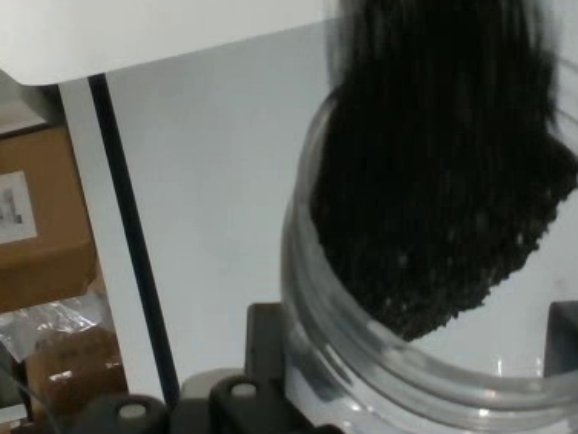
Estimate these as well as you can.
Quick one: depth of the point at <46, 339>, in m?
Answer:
1.524m
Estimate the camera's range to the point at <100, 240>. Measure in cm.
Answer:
112.9cm
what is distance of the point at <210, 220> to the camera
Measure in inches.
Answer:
44.8in
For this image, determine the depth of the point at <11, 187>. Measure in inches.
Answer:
50.2in
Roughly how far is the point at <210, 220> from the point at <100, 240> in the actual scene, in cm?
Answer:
13.6cm
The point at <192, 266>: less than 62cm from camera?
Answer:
no
